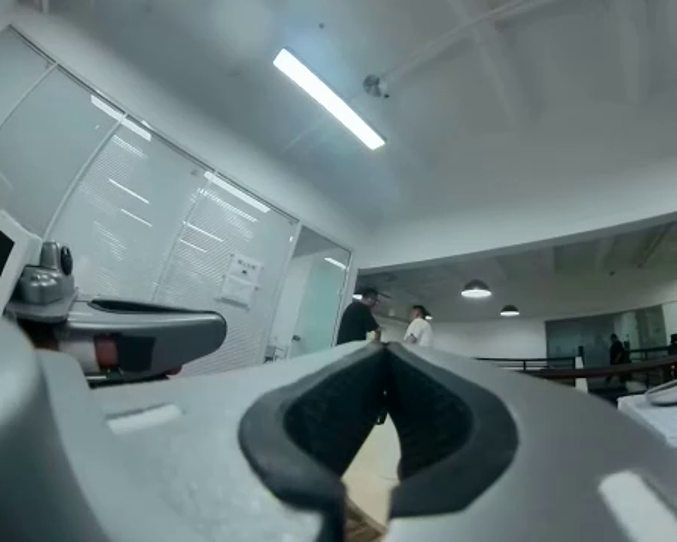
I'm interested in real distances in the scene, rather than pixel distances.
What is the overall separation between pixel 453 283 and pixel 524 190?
5.03 meters

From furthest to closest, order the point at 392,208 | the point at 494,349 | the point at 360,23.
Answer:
1. the point at 494,349
2. the point at 392,208
3. the point at 360,23

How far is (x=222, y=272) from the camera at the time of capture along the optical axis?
7.391 ft

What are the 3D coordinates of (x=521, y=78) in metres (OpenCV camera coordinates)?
(1.831, -1.972, 1.354)

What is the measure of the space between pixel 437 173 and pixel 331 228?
1.69 meters

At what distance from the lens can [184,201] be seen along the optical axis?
203.6 centimetres

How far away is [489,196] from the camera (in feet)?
6.89

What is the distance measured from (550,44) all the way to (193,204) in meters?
3.86

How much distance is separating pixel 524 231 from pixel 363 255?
2.23m

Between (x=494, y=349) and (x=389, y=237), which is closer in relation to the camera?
(x=389, y=237)

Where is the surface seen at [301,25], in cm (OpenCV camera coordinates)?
(-52.9, -240.5, 154.9)

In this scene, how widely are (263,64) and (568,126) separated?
3.61 m

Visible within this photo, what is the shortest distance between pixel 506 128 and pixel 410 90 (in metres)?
1.32

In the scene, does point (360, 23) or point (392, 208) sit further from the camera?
point (392, 208)

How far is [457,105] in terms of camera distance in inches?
77.15

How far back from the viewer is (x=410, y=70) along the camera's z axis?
1.76 m

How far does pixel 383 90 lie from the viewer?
4.427 ft

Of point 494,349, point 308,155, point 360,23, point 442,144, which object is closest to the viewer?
point 360,23

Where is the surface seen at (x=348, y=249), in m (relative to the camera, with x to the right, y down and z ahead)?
(0.137, -0.302, 3.307)

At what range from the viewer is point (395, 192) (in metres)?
3.35

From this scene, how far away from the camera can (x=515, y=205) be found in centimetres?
184.0

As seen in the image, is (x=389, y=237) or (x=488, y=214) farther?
(x=389, y=237)

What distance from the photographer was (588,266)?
148.39 inches
